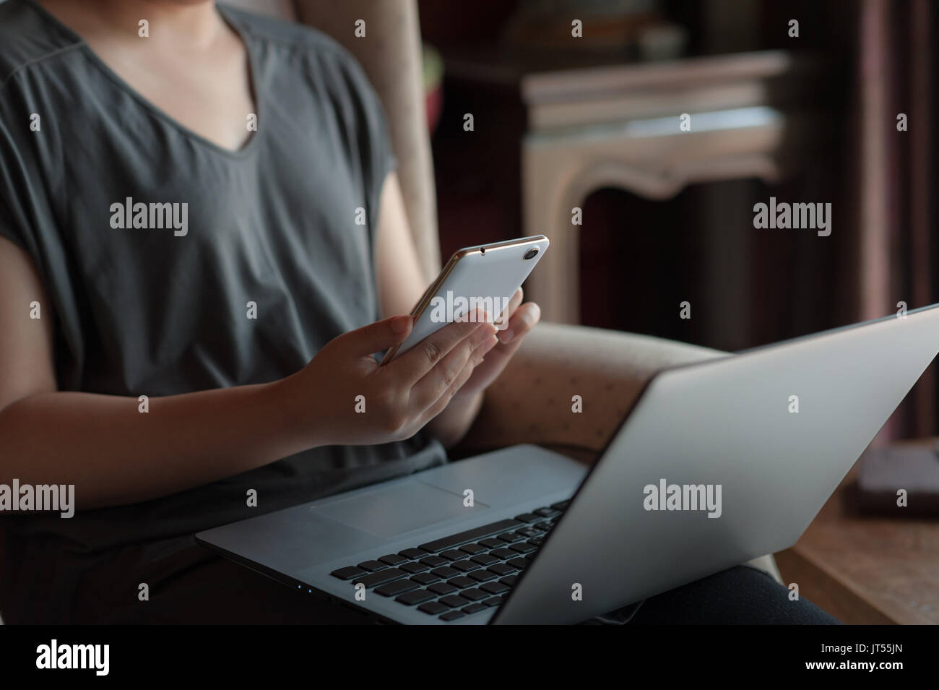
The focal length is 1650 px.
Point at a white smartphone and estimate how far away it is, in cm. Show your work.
Pixel: (473, 285)
Edge pixels: (381, 358), (544, 237)
Size in the image = √((544 − 381)² + (358 − 237)²) = 203 px
True size ≈ 14.6 cm
Depth = focal length × true size ÷ size in the image = 1650 × 14.6 ÷ 203 = 118.7 cm
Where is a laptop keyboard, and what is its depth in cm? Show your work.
Pixel: (457, 566)
Edge pixels: (352, 587), (566, 506)
Size in the image = √((566 − 352)² + (587 − 506)²) = 229 px
True size ≈ 16.7 cm
Depth = focal length × true size ÷ size in the image = 1650 × 16.7 ÷ 229 = 120.3 cm
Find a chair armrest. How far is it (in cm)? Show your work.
Pixel: (569, 376)
Edge pixels: (487, 391), (721, 354)
Size in the image = √((721 − 487)² + (391 − 354)²) = 237 px
True size ≈ 23.0 cm
Depth = focal length × true size ÷ size in the image = 1650 × 23.0 ÷ 237 = 160.1 cm
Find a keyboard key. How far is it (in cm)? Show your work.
Pixel: (469, 536)
Edge pixels: (423, 549), (517, 522)
Size in the image = √((517 − 423)² + (549 − 522)²) = 98 px
True size ≈ 7.4 cm
Depth = focal length × true size ÷ size in the image = 1650 × 7.4 ÷ 98 = 124.6 cm
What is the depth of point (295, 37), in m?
1.584
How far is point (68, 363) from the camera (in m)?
1.349
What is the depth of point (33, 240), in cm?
129.7
